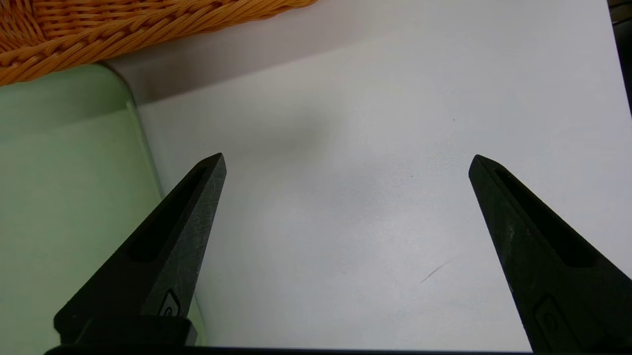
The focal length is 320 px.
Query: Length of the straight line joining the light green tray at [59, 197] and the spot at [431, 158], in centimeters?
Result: It comes to 31.3 cm.
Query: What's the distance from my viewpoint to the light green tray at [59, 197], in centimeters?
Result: About 26.3 cm from the camera.
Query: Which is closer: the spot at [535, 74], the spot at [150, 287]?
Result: The spot at [150, 287] is closer to the camera.
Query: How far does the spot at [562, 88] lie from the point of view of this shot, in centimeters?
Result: I'd say 27.3 cm.
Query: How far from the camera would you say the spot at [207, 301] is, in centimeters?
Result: 27.2 cm.
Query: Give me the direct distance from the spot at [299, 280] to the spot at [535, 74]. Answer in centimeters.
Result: Roughly 26.9 cm in a straight line.
